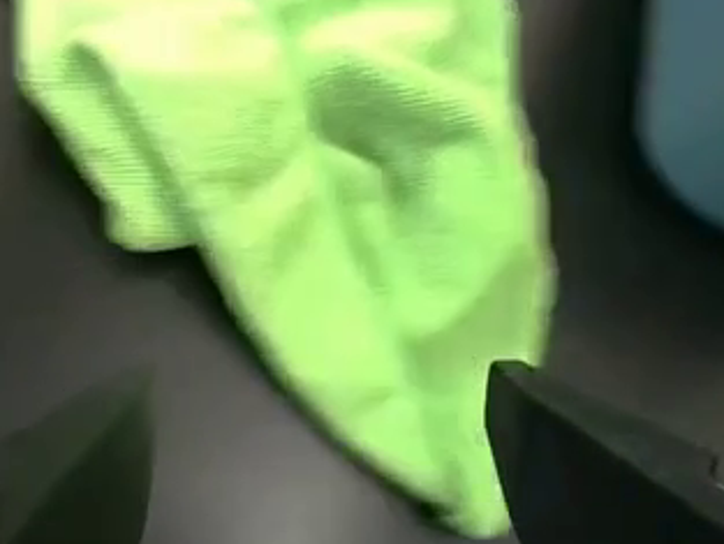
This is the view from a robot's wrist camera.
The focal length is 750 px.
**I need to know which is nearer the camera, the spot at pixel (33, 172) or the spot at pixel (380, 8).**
That's the spot at pixel (33, 172).

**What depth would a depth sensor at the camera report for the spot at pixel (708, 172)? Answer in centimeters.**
Approximately 32.7 centimetres.

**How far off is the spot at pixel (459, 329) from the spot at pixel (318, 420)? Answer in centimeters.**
approx 5.7 centimetres

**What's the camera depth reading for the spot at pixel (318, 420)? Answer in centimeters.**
Around 25.4 centimetres.

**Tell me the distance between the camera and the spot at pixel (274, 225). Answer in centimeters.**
Approximately 23.8 centimetres.

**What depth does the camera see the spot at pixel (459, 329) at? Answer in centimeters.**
That's 26.2 centimetres.

